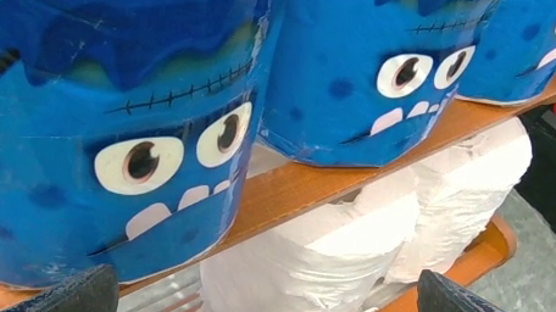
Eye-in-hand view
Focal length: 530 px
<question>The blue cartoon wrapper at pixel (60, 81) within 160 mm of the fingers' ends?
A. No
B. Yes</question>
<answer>B. Yes</answer>
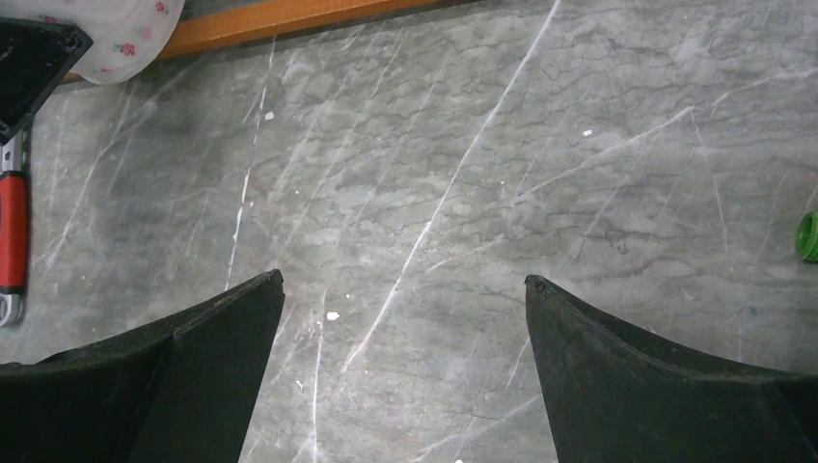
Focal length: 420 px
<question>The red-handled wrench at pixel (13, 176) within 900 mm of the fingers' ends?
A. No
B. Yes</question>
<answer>B. Yes</answer>
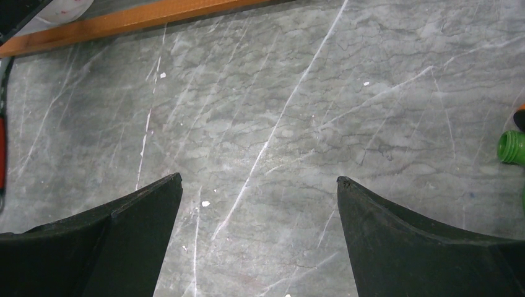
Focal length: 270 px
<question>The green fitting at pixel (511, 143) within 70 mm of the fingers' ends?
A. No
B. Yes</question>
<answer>A. No</answer>
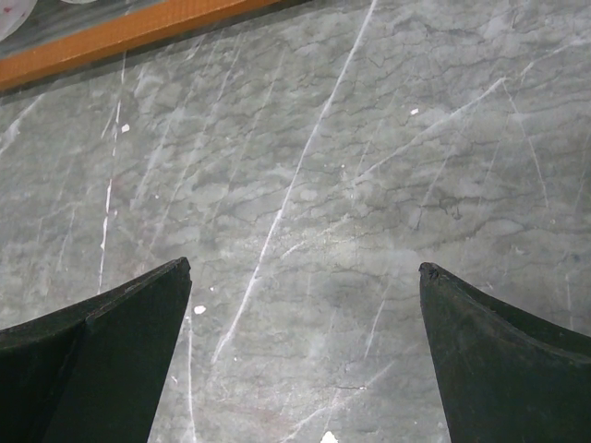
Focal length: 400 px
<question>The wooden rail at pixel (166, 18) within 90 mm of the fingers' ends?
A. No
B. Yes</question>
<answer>A. No</answer>
